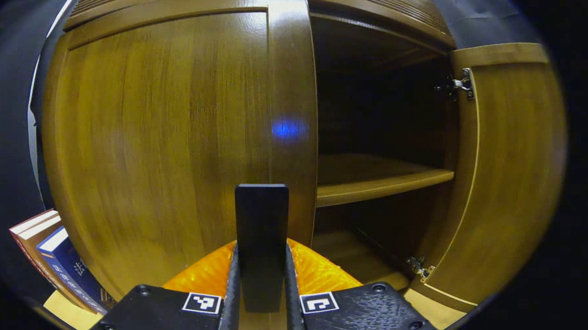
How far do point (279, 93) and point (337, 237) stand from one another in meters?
0.506

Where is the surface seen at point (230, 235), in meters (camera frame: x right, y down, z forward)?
(-0.053, 0.072, 0.167)

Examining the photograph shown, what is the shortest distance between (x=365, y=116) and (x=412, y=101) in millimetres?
164

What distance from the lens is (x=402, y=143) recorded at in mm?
371

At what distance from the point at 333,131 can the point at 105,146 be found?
18.70 inches

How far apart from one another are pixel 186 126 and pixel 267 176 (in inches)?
3.01

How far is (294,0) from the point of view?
12.3 cm

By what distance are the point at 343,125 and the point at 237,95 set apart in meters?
0.411

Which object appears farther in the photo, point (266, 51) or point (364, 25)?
point (364, 25)

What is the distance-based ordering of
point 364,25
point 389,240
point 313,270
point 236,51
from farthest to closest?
point 389,240
point 364,25
point 236,51
point 313,270

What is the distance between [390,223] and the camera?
409 mm

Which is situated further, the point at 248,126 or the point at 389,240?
the point at 389,240

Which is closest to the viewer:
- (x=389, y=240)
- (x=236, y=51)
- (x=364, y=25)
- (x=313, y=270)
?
(x=313, y=270)

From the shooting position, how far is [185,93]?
133mm

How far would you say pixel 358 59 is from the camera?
1.051ft

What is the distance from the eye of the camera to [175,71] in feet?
0.416

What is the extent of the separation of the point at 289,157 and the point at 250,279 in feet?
0.368

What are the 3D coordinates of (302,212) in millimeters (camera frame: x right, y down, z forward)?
(8, 44, 167)

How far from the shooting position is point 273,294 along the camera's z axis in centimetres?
13.5

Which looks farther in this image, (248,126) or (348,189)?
(348,189)

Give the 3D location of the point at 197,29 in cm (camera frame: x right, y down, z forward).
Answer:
(-7.3, -12.2, 11.9)

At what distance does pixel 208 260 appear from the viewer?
109mm

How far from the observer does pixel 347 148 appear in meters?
0.527
